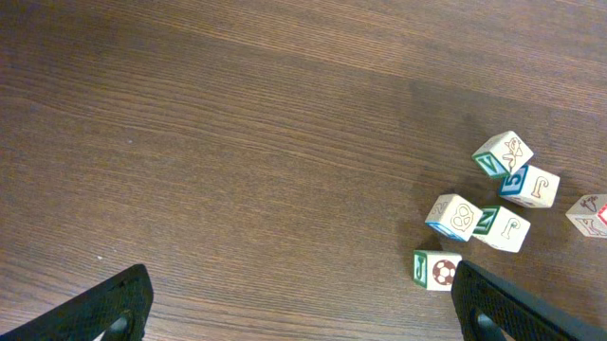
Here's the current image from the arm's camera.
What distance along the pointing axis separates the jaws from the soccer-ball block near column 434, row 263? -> about 5.0 inches
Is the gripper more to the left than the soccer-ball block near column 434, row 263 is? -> yes
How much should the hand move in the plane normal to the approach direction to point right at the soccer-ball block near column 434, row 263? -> right: 4.4 inches / down: 4.4 inches
